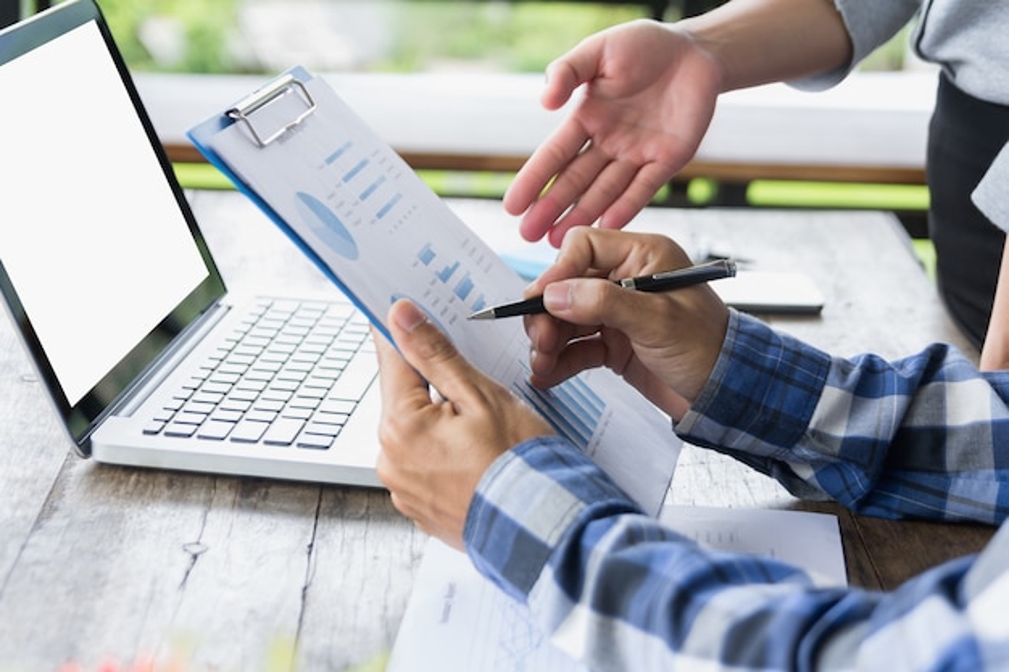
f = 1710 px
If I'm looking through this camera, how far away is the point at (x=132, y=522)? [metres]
0.875 metres.
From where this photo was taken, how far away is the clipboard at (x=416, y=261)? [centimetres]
87.7 centimetres.
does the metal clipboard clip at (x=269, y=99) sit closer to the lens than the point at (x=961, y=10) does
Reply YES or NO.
YES.
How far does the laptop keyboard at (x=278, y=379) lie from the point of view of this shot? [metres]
0.984 metres.
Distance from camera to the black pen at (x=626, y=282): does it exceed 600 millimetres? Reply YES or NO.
YES.
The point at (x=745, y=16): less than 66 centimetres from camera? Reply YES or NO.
NO.
